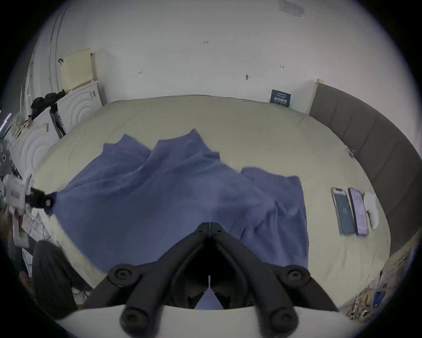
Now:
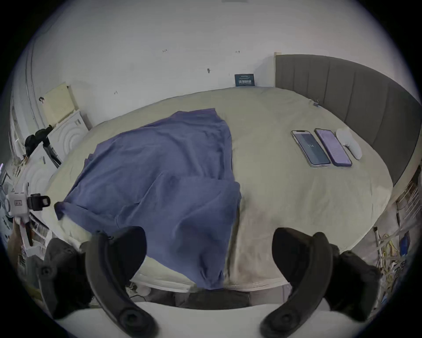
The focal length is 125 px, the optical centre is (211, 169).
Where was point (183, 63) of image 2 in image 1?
[222, 62]
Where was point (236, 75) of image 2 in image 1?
[273, 91]
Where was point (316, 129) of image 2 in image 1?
[349, 189]
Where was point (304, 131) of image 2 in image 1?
[341, 191]
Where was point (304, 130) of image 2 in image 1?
[341, 189]
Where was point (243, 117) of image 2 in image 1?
[289, 155]
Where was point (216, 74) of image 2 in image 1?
[254, 84]
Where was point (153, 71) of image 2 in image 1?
[187, 62]
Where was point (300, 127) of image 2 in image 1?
[338, 184]
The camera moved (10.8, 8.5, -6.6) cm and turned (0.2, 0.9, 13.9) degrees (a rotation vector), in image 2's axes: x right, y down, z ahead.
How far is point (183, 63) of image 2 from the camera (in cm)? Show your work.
Same point in image 1: (222, 62)
Lens distortion: too large to triangulate
Depth ≈ 79.4 cm
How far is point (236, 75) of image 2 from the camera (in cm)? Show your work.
Same point in image 1: (273, 91)
Lens distortion: too large to triangulate
Depth ≈ 87.8 cm
